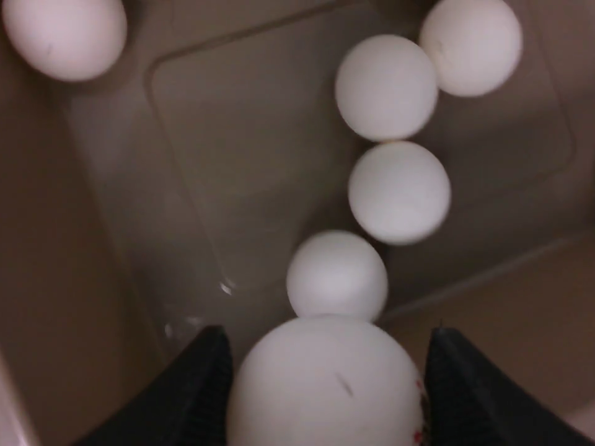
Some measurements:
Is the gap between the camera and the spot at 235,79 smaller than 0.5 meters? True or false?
True.
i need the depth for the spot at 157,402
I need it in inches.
3.3 inches.
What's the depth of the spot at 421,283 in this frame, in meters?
0.240 meters.
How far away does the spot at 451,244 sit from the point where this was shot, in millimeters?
242 millimeters.
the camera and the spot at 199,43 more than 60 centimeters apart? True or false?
False.
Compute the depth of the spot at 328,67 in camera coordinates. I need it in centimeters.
23.4 centimeters.
